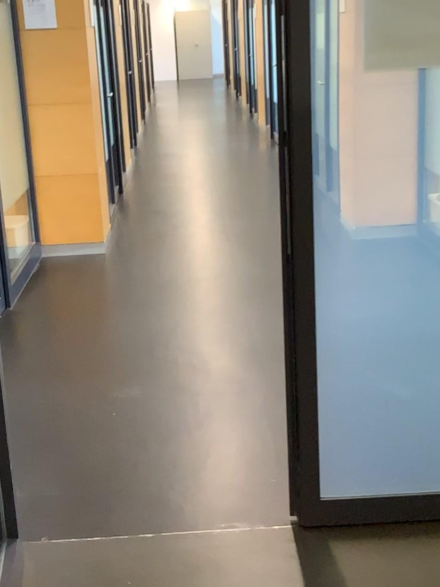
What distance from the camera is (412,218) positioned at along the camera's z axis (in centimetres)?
247

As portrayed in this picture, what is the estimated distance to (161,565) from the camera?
2.60 meters

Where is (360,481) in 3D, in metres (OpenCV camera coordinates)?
(0.46, 0.61, 2.83)

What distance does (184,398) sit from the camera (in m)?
3.69

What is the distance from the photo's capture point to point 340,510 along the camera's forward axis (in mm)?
2762

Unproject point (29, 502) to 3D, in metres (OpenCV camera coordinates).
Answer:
(-0.64, 0.70, 2.91)

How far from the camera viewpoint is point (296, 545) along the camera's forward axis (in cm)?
267

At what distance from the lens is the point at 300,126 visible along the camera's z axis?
228cm

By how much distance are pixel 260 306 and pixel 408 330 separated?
2212 mm

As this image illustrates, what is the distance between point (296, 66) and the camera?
220 cm

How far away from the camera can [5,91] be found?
487 cm

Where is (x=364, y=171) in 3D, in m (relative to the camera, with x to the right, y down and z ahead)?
(0.41, -0.35, 2.42)

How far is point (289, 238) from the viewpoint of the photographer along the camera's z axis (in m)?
2.47

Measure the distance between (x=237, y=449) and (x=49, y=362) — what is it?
4.22ft
